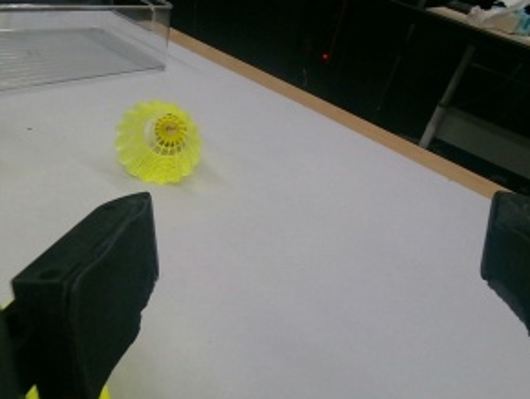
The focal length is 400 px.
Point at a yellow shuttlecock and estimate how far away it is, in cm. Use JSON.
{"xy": [158, 140], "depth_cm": 30.4}
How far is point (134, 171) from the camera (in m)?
0.306
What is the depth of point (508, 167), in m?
1.622
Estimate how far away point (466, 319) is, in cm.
27.2
